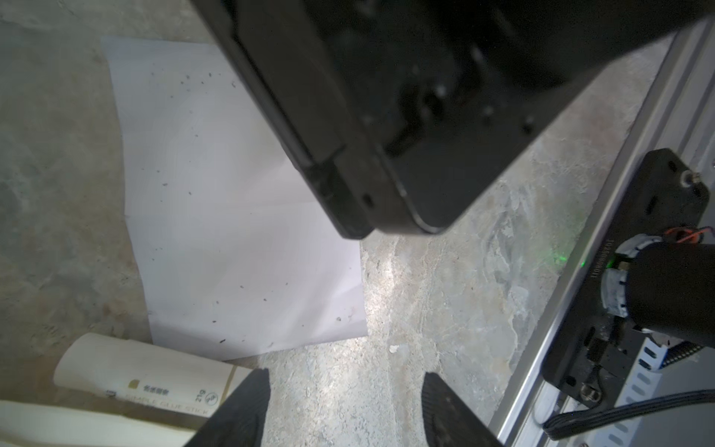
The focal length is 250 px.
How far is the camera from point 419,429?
0.18 metres

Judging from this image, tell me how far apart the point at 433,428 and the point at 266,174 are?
5.54 inches

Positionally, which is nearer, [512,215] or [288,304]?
[288,304]

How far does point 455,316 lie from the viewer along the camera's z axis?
0.19m

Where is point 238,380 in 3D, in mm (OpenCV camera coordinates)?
(-58, 73, 137)

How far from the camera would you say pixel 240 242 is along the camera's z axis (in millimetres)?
151

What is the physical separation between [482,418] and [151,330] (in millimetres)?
242

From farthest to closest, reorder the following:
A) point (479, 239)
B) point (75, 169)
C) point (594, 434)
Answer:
1. point (594, 434)
2. point (479, 239)
3. point (75, 169)

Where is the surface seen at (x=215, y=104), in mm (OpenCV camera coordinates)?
(-75, -72, 145)

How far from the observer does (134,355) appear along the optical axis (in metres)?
0.13

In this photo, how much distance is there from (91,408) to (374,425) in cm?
17.3

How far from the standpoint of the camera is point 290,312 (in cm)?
15.8

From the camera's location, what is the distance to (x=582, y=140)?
0.20m

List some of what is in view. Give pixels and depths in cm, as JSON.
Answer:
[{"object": "white glue stick", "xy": [143, 371], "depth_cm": 12.7}, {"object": "letter", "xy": [240, 232], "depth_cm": 15.1}]

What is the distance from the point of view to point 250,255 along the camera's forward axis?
0.500 feet

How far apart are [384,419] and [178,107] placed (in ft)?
0.75

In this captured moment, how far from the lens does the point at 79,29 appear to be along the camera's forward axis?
0.426ft

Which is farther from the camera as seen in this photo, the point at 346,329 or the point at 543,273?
the point at 543,273
